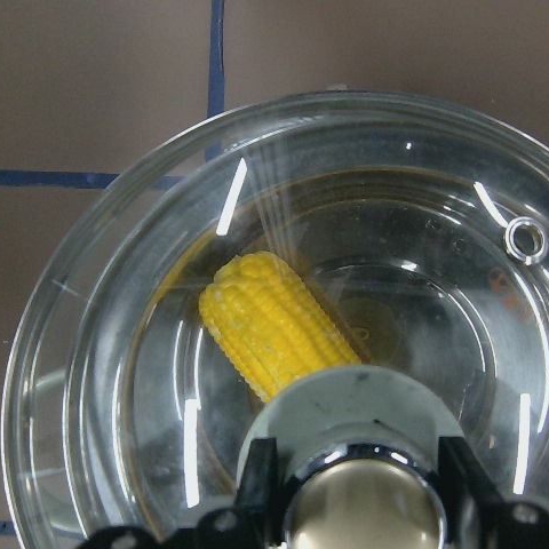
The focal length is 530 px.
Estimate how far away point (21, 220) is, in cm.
33.8
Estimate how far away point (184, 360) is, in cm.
24.5
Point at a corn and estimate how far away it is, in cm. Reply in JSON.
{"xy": [259, 309], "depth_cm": 23.8}
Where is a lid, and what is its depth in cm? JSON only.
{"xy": [484, 277], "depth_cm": 24.8}
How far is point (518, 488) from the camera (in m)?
0.256
